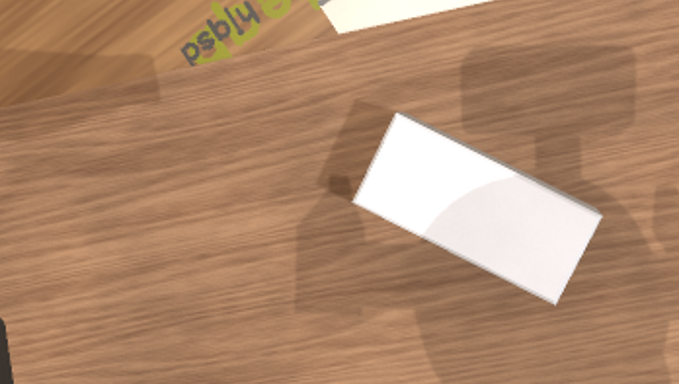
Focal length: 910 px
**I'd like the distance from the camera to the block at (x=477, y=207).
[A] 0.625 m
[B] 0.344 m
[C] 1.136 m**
[B]

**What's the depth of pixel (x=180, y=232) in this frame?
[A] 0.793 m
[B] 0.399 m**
[B]

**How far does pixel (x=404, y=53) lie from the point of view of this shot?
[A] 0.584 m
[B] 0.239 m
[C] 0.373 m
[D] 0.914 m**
[C]

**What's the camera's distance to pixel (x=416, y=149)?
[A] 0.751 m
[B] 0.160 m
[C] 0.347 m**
[C]

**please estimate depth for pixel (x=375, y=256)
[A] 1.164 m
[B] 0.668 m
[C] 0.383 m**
[C]

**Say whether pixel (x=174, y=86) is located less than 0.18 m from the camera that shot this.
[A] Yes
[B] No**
[B]

